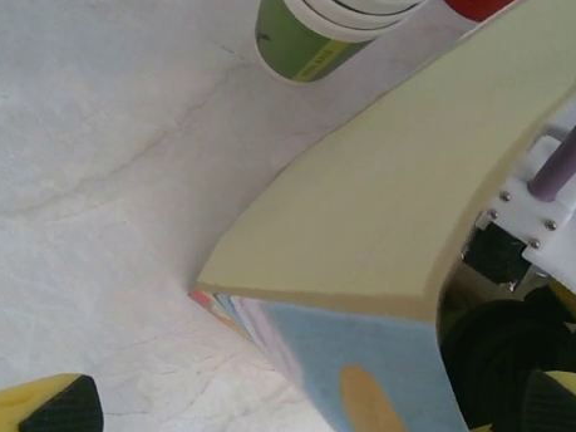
(1) What's the range from the camera to point x=133, y=364, in meters? Just the number.
Solution: 0.308
(2) What's the range from the camera to point x=117, y=259, in meters? Just the number.
Solution: 0.313
(3) What's the range from the camera to point x=446, y=201, in meters? Just the number.
Solution: 0.093
(4) What's the range from the camera to point x=4, y=357, in meters? Just the number.
Solution: 0.289
(5) What's the range from the camera to point x=49, y=119, in meters? Just the number.
Solution: 0.312
(6) What's the range from the camera to point x=173, y=173, in meters? Just the number.
Solution: 0.329
(7) Find the real distance, not the image one, between point x=117, y=259 and point x=49, y=119. (in meters) Just the number.
Solution: 0.097
(8) Is it more than 0.6 m from the camera to point x=370, y=35?
Solution: No.
